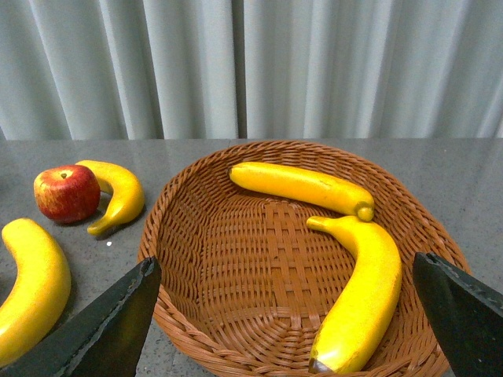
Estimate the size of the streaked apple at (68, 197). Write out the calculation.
Actual size ~ 6.8 cm
Edge pixels: (60, 166), (74, 221)
Size in pixels = sqrt((74 - 60)**2 + (221 - 166)**2) = 57 px
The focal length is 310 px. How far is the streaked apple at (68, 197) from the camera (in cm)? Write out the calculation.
Distance from the camera = focal length * actual size / size in pixels = 310 * 6.8 / 57 = 37.0 cm
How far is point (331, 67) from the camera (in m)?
0.594
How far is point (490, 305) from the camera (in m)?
0.073
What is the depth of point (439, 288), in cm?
8.7
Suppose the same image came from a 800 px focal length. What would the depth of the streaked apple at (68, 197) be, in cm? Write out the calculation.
Distance from the camera = focal length * actual size / size in pixels = 800 * 6.8 / 57 = 95.4 cm
